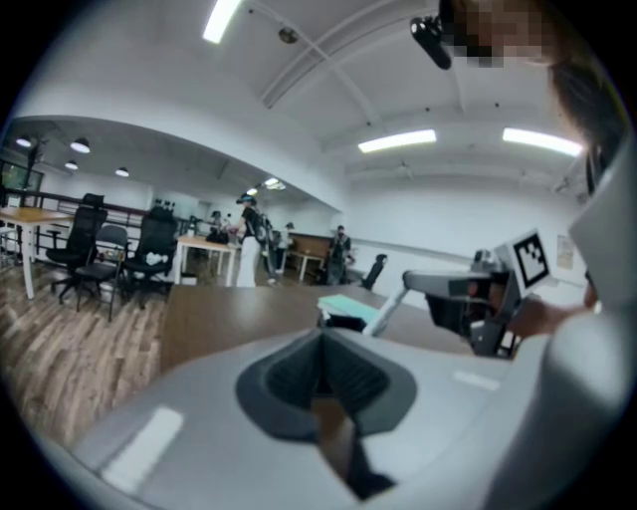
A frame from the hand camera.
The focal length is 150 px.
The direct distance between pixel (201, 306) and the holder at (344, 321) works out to 0.43 m.
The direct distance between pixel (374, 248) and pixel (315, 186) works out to 1.98 m.
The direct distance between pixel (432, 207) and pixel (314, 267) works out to 3.38 m.
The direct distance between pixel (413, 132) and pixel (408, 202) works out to 1.65 m.
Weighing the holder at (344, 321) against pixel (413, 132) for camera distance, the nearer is the holder at (344, 321).
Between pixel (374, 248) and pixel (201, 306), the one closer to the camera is pixel (201, 306).
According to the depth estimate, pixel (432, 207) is 2.61 m from the camera.
